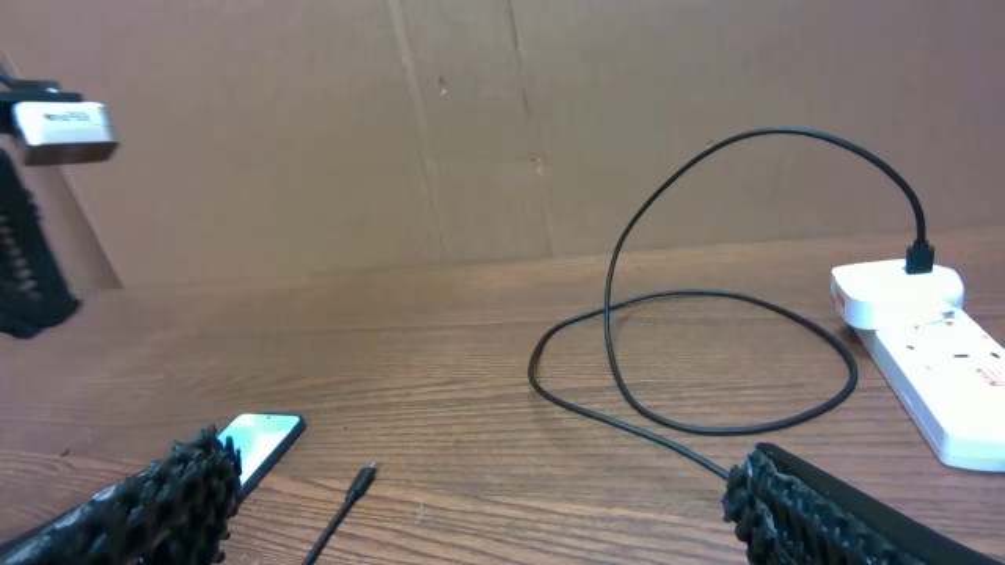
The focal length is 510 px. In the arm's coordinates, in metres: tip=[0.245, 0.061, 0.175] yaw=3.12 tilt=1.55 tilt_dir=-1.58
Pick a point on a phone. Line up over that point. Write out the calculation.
Phone: pixel (263, 433)
Where the gripper would land: below the image
Offset right in the image ≈ -0.242 m
Offset up in the image ≈ 0.255 m
Image right, in the arm's axes = (cos(yaw), sin(yaw)) = (cos(3.12), sin(3.12)) = (-1.000, 0.022)
Image up, in the arm's axes = (-sin(yaw), cos(yaw)) = (-0.022, -1.000)
Move = offset right × image right + offset up × image up = -0.242 × (-1.000, 0.022) + 0.255 × (-0.022, -1.000) = (0.236, -0.260) m
New position = tip + move = (0.245, 0.061) + (0.236, -0.260) = (0.481, -0.199) m
Distance to move = √(0.236² + (-0.260)²) = 0.351 m
Lined up to begin with (within 0.02 m)? 0.351 ≥ 0.02, so no
